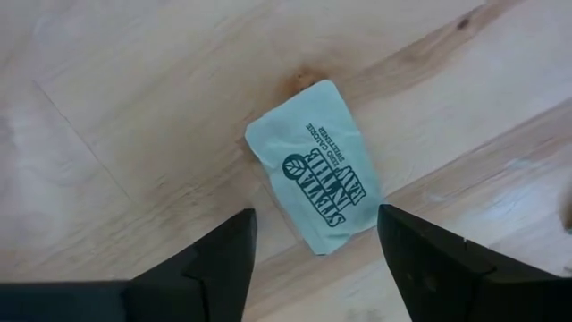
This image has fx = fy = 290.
How far would my fingertips travel in a straight line to get to the packet?

The separation between the fingertips and the packet measures 0.9 inches.

